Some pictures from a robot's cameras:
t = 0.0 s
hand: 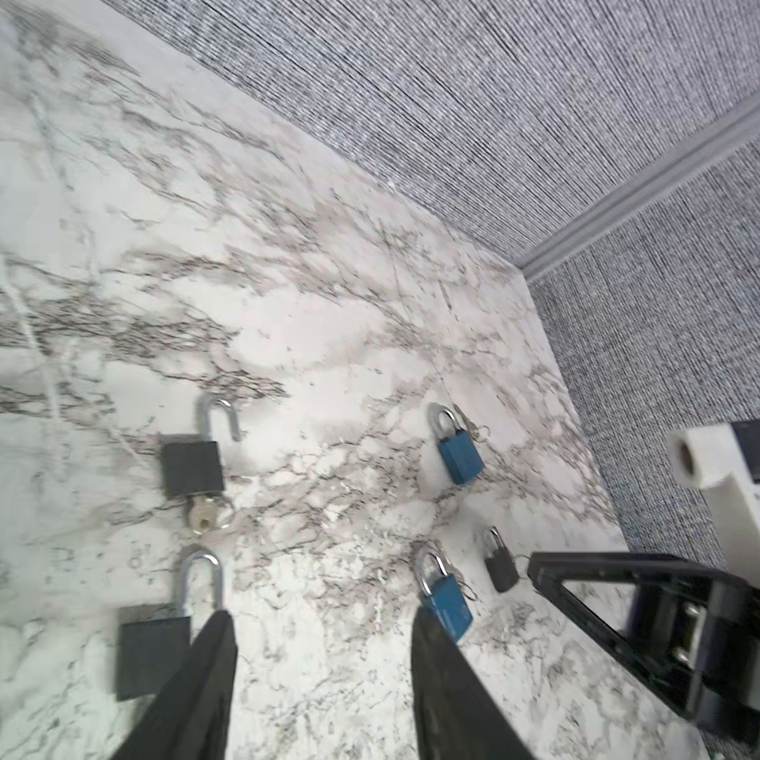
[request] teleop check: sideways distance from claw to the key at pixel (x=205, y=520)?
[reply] Roughly 6.2 cm left.
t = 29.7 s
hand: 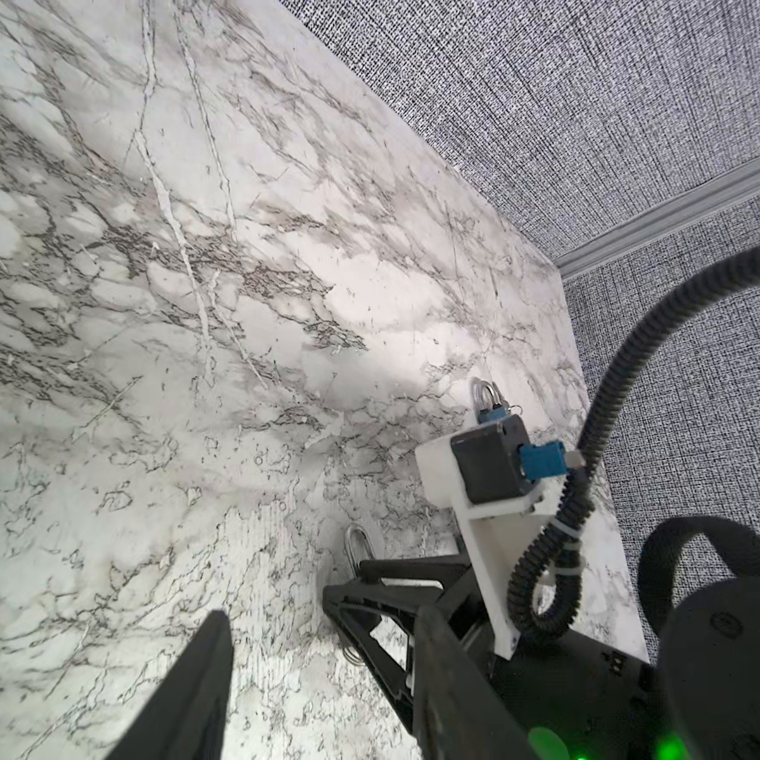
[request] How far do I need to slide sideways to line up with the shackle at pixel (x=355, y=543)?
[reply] Should be 2.7 cm right.
